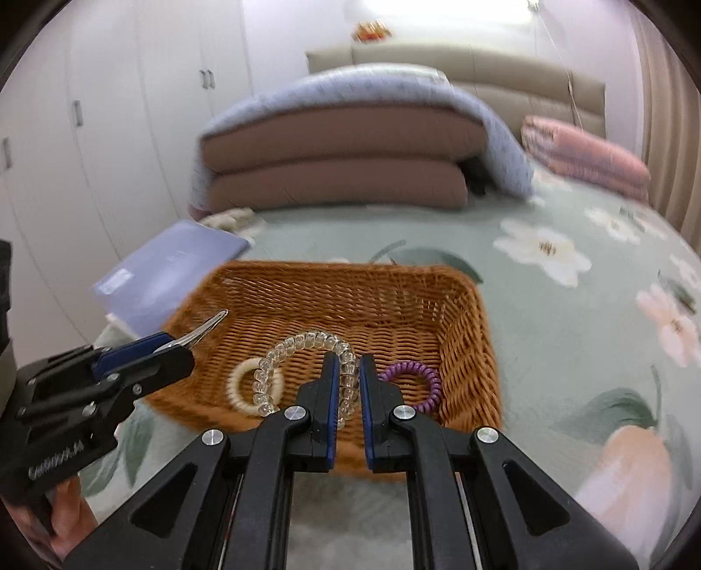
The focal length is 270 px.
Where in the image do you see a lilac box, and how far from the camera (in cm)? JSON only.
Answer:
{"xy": [170, 267], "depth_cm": 36.6}

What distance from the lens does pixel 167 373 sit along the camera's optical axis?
0.115 metres

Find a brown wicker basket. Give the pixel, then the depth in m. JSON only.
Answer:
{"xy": [465, 307], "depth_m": 0.216}

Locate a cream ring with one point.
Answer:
[234,386]

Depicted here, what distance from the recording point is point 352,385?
11.1 centimetres

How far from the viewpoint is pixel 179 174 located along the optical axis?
1.077 m

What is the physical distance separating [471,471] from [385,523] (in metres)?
0.133

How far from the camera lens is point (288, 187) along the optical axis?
52.8 cm

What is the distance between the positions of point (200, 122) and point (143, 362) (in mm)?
1583

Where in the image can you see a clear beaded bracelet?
(302, 346)

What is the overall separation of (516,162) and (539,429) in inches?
20.47

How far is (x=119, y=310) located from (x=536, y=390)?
1.690 ft

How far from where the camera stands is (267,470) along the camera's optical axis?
5.4 centimetres

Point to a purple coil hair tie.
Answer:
(415, 377)

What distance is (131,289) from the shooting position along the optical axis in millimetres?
314

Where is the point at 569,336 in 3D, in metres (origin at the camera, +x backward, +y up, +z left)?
(-0.230, -0.051, -0.254)

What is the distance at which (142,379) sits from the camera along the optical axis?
9.8 centimetres

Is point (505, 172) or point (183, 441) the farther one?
point (505, 172)

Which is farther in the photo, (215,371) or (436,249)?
(436,249)

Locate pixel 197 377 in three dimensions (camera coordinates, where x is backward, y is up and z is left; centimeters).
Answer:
(-23.3, -8.6, 15.3)

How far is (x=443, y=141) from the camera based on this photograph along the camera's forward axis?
43.8 cm

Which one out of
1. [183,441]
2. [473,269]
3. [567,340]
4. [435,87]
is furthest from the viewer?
[435,87]
